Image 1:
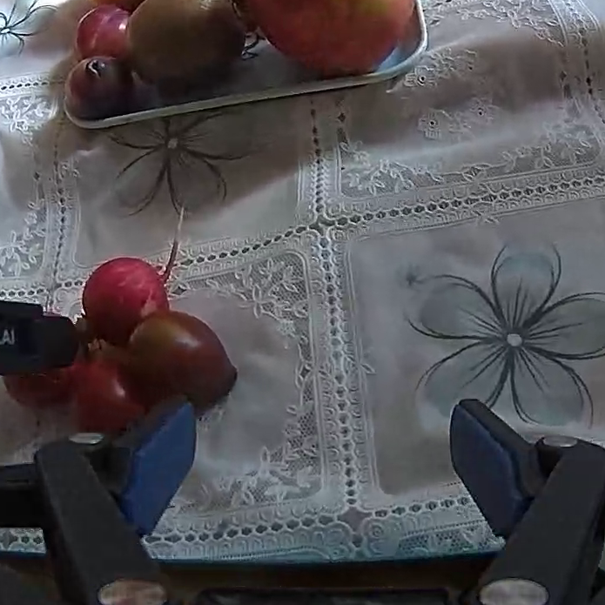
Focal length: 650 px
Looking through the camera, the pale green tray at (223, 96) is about 0.300 meters away.
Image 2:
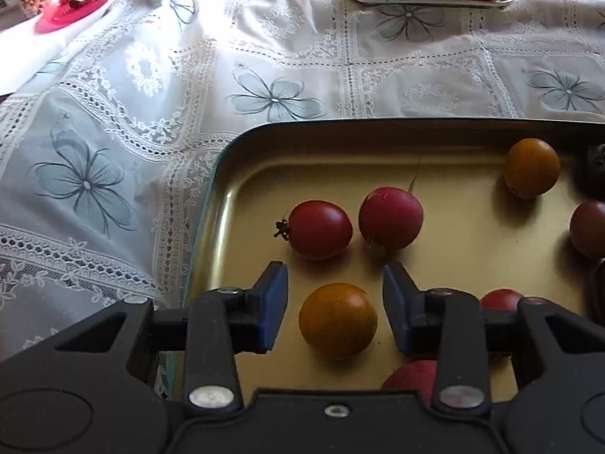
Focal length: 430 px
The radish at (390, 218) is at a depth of 0.233 meters.
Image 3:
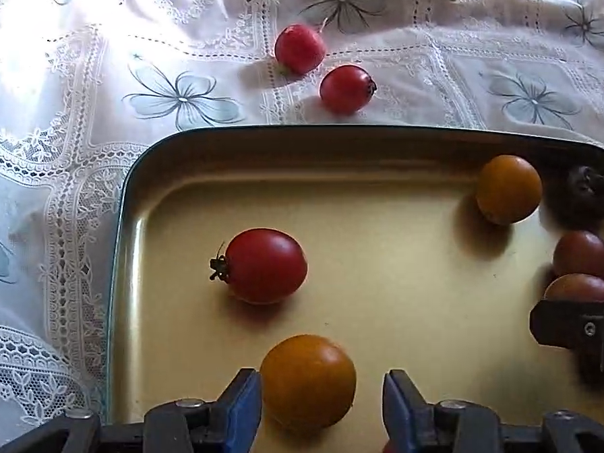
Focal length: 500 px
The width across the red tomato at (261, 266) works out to 0.037 meters.
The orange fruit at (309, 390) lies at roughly 0.187 meters from the camera.
